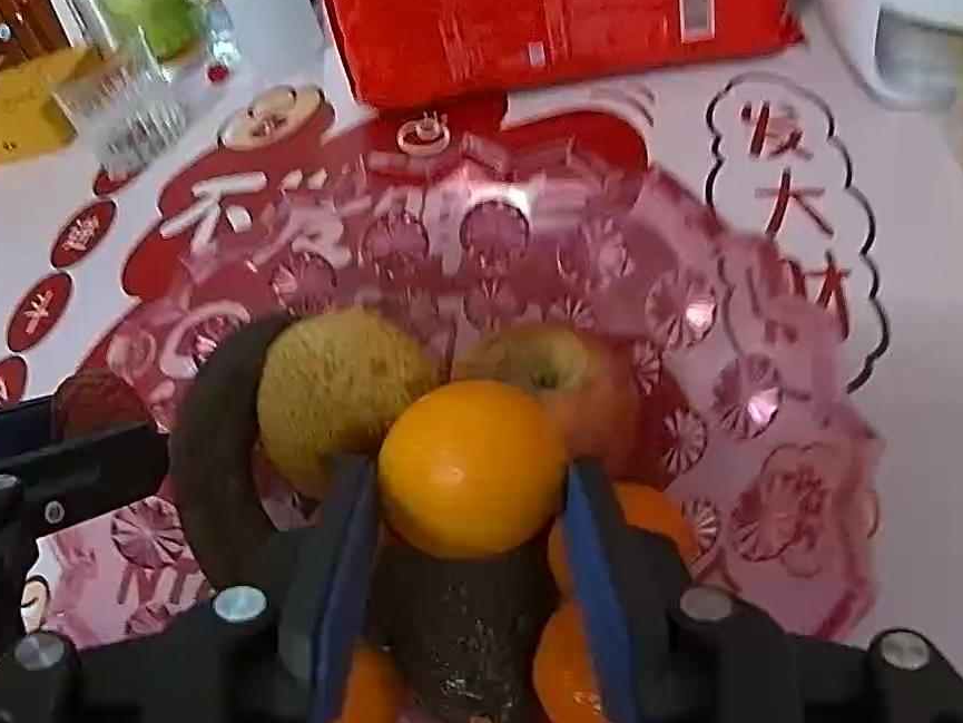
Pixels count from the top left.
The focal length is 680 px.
the location of the dark avocado near column 460, row 626 relative to the orange near column 472, row 466, in camera left/right, up/down, forward/back: 0.3 centimeters left, 6.5 centimeters down and 6.6 centimeters forward
The red apple is placed, relative to the wrinkled brown fruit near column 98, row 406, to the right in this shot.
Relative to the orange near column 472, row 466, the red apple in camera depth is farther.
to get centred horizontally in the frame, the yellow-green pear needs to go right.
Which way the dark avocado moves to reach the blackened banana, left or right in the image: left.
Pushing the orange near column 472, row 466 to the blackened banana moves it, in depth from the camera, farther
the yellow-green pear is the destination; in depth from the camera, the orange near column 472, row 466 goes farther
